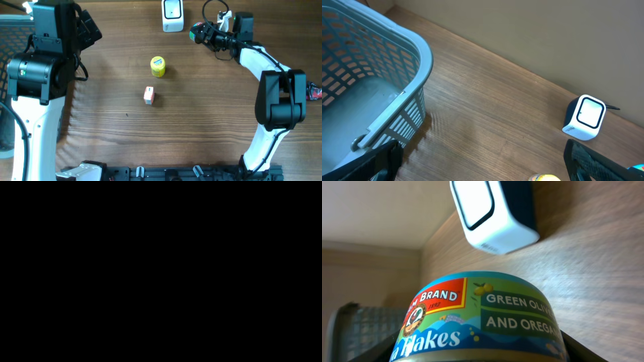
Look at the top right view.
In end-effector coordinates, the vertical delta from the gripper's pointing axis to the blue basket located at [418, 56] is 0.2 inches up.
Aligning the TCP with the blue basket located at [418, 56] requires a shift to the left.
